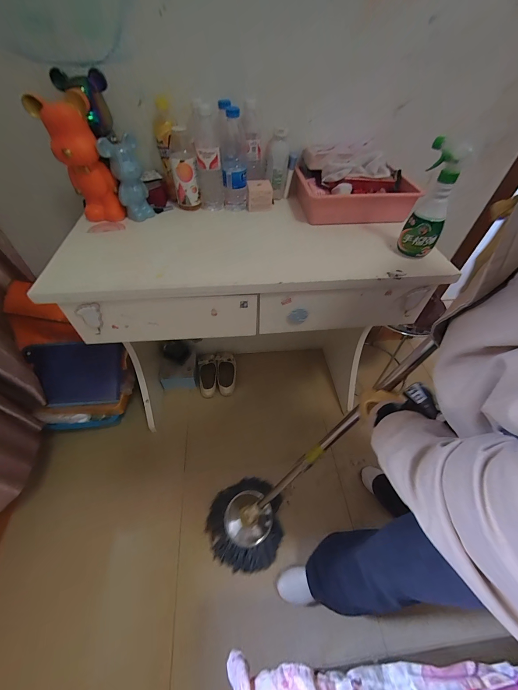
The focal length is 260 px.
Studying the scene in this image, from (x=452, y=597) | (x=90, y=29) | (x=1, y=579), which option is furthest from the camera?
(x=1, y=579)

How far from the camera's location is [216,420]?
1232mm

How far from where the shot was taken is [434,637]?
77.2cm

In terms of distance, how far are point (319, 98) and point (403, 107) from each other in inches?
9.42

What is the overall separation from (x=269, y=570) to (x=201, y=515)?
0.326 meters

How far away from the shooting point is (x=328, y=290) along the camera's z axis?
23.15 inches

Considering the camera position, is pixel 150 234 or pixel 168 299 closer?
pixel 168 299

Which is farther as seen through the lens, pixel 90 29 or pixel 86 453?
pixel 86 453

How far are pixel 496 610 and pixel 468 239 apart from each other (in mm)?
1239

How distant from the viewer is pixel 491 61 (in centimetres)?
66.0

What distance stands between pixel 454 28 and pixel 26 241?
1844mm

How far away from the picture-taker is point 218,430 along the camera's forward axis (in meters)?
1.224

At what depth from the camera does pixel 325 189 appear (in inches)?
28.10

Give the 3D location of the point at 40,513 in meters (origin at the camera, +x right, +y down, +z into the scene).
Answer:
(-0.797, 0.616, 0.965)

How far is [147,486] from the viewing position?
3.634 ft

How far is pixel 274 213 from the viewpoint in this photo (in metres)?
0.780

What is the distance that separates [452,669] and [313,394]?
0.884m

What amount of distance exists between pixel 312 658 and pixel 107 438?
0.989m

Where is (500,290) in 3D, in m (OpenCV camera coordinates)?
(0.184, -0.042, 0.202)

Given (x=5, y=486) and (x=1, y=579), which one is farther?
(x=1, y=579)

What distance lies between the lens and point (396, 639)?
0.774 m

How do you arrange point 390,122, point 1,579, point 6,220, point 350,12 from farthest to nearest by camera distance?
point 6,220 → point 1,579 → point 390,122 → point 350,12

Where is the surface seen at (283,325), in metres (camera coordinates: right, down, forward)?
(0.062, -0.049, 0.663)
